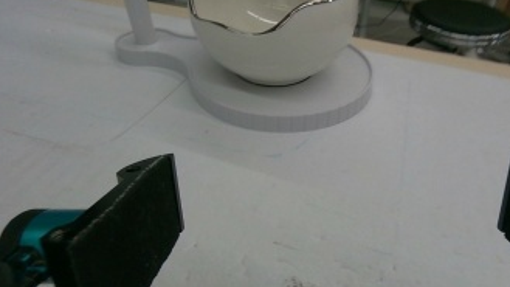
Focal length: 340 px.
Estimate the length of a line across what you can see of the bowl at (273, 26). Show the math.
Real size ≈ 11.9 cm
Edge pixels: (194, 26), (354, 26)
Size in the image = 354 - 194 = 160 px
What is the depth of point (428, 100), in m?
0.310
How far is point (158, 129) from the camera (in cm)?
25.6
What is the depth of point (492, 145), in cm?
26.3
